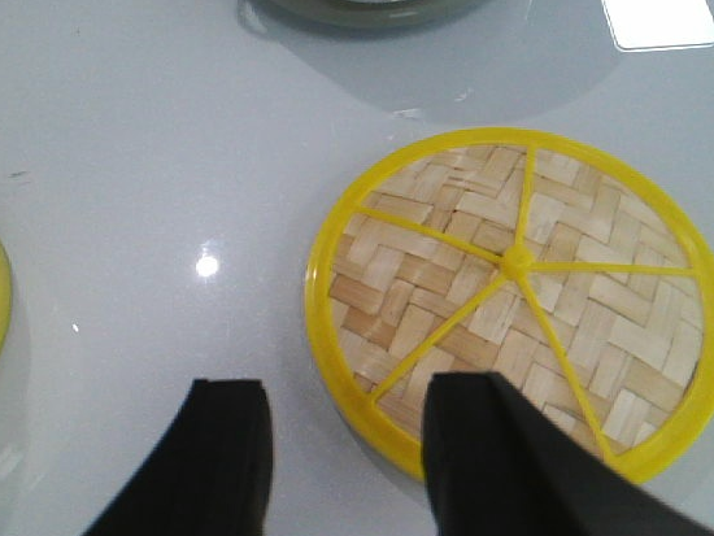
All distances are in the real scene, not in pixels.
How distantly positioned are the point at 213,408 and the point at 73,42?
46.6 cm

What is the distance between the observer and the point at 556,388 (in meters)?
0.311

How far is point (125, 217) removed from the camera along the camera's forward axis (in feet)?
1.320

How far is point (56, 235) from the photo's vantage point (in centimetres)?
39.8

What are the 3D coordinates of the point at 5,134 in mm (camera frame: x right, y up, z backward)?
(-245, 93, -439)

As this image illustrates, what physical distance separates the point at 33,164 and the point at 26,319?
11.6 centimetres

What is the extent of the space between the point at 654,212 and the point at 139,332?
299 mm

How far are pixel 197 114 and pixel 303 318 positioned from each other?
17.4 cm

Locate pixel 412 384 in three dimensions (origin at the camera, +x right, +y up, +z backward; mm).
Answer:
(27, -58, -318)

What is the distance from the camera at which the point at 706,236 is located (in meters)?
0.381

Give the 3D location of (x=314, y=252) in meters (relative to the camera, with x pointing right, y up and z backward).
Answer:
(-0.024, 0.009, -0.363)

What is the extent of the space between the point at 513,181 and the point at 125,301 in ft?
0.776

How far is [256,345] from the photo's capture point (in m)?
0.360

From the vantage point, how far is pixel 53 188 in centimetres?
41.5

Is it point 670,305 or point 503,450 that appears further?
point 670,305

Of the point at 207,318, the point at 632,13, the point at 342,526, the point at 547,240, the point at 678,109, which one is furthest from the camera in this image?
the point at 632,13

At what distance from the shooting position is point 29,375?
1.167ft

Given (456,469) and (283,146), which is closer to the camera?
(456,469)

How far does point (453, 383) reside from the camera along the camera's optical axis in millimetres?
112

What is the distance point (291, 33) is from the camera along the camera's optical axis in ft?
1.552

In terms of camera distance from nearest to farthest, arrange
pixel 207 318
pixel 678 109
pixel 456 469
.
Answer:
pixel 456 469
pixel 207 318
pixel 678 109

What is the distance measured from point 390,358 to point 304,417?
0.058 meters

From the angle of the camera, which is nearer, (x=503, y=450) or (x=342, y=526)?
(x=503, y=450)
